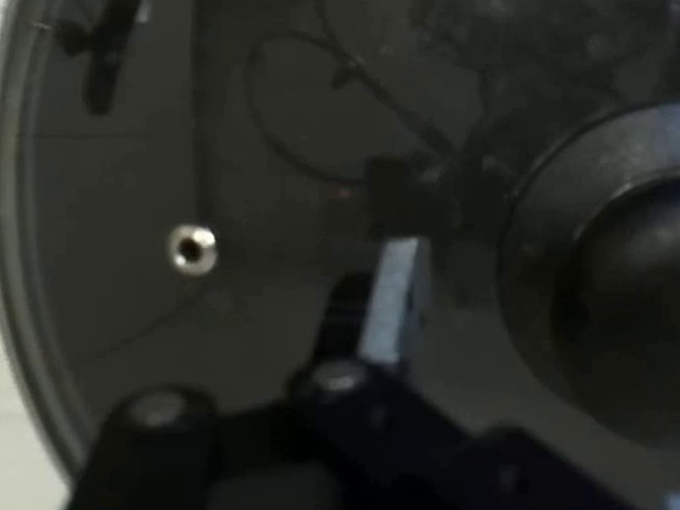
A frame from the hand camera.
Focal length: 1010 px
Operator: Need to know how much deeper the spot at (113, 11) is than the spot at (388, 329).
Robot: 7.1 centimetres.
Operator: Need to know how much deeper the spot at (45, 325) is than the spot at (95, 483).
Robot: 11.7 centimetres.
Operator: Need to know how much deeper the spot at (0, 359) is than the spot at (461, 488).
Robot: 26.9 centimetres.
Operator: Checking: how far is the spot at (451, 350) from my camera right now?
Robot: 19.9 centimetres.
